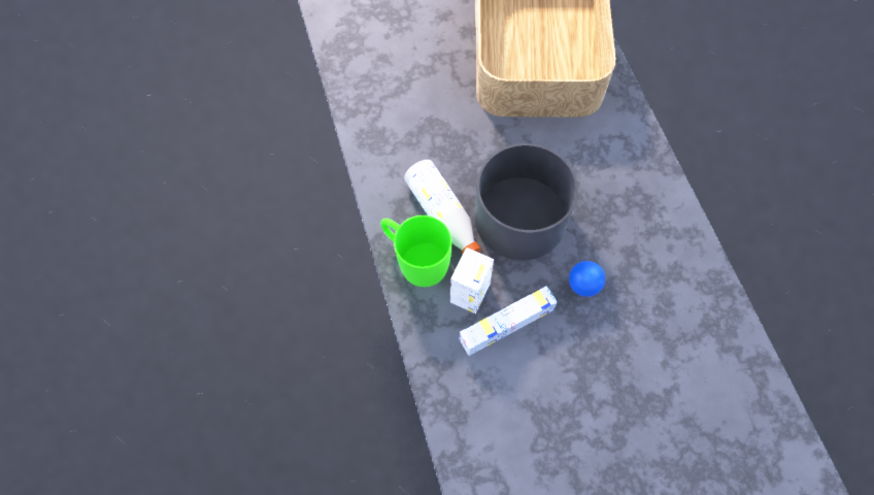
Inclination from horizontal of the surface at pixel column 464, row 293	90°
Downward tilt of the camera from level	66°
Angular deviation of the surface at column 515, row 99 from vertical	0°
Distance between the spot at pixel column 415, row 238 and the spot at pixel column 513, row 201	18.3 cm
